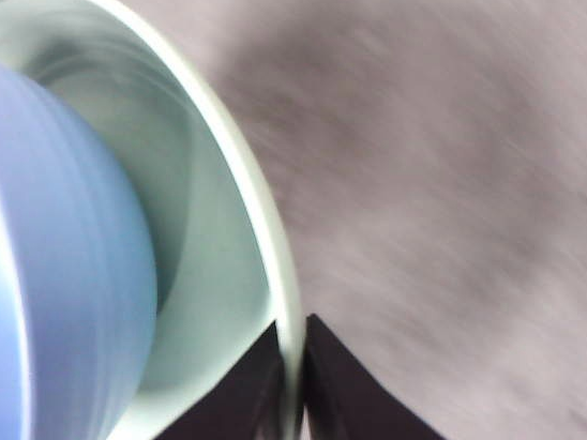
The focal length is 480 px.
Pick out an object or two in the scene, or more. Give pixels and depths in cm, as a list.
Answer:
- green plate (266, 229): 10.9 cm

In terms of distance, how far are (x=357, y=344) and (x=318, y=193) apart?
0.07 m

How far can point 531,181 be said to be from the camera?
193 millimetres

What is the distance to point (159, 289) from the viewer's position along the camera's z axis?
0.621 ft

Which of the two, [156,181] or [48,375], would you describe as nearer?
[48,375]

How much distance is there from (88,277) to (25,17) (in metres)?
0.08

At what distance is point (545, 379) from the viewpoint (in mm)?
186

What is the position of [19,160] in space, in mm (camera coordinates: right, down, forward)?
(-73, -16, 130)

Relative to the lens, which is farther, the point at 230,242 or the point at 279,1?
the point at 279,1

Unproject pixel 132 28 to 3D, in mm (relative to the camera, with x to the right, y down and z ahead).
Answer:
(-51, -61, 154)

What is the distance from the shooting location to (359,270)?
222 mm

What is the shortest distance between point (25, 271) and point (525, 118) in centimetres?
18.6

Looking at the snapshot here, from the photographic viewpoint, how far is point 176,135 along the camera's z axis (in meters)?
0.14

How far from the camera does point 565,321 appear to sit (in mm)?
184

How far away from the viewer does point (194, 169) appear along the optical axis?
143 millimetres

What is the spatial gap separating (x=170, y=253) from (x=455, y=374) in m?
0.12

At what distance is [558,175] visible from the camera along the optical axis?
0.619 ft

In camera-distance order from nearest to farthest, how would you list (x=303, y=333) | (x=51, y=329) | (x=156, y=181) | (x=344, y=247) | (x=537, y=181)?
(x=303, y=333) < (x=51, y=329) < (x=156, y=181) < (x=537, y=181) < (x=344, y=247)
